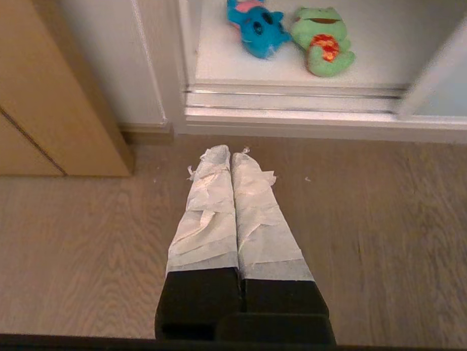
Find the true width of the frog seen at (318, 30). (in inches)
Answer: about 4.3 in
